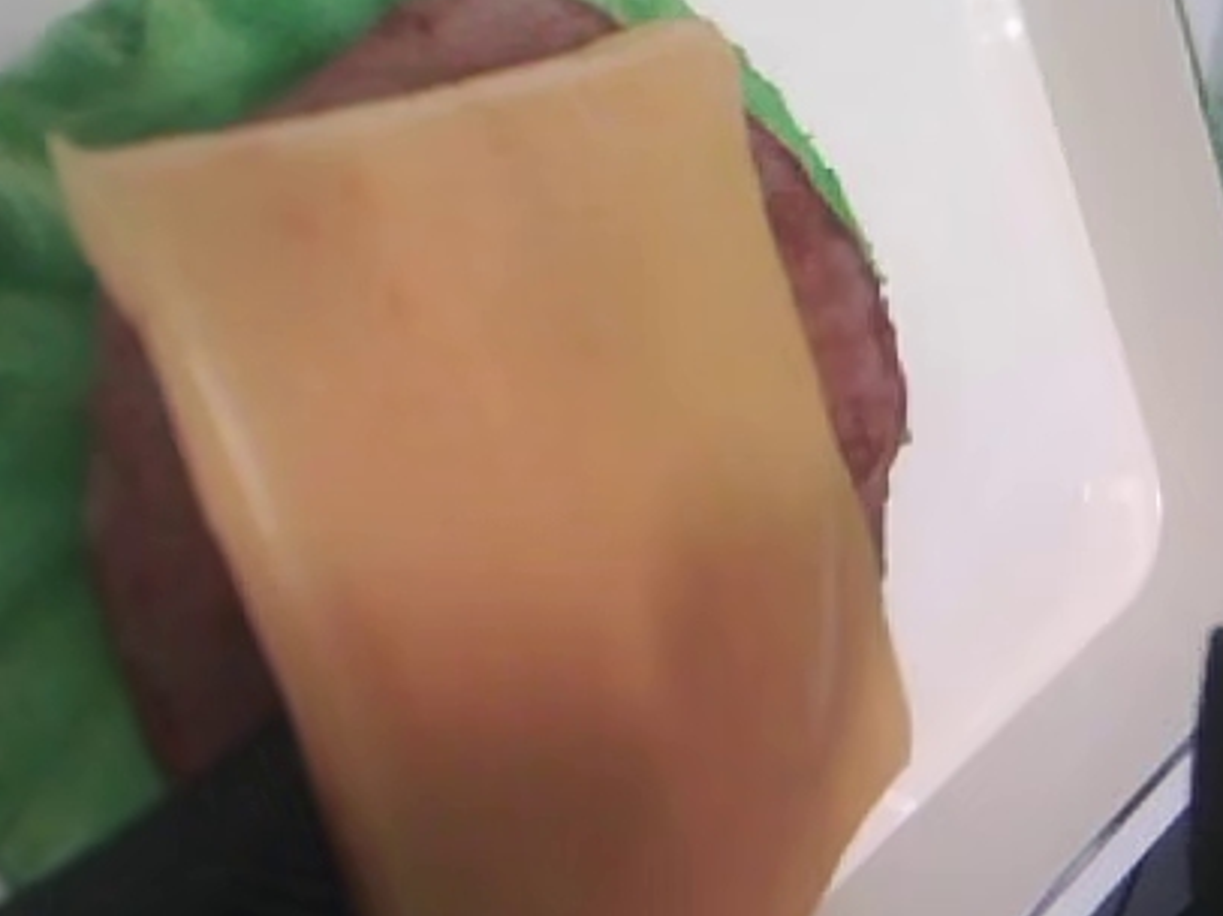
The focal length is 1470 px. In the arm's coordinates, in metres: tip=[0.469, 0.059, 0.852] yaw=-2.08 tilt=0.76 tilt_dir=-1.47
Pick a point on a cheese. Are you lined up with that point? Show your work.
Cheese: at (486, 501)
Going straight down, the gripper lands at: (755, 664)
Offset right in the image ≈ -0.028 m
Offset up in the image ≈ 0.017 m
Image right, in the arm's axes = (cos(yaw), sin(yaw)) = (cos(-2.08), sin(-2.08)) = (-0.487, -0.873)
Image up, in the arm's axes = (-sin(yaw), cos(yaw)) = (0.873, -0.487)
Move = offset right * image right + offset up * image up = -0.028 * (-0.487, -0.873) + 0.017 * (0.873, -0.487) = (0.028, 0.016) m
Target = tip + move = (0.469, 0.059) + (0.028, 0.016) = (0.497, 0.075) m
Length of the move = sqrt(0.028^2 + 0.016^2) = 0.032 m
Lined up (within 0.02 m)? 0.032 >= 0.02, so no
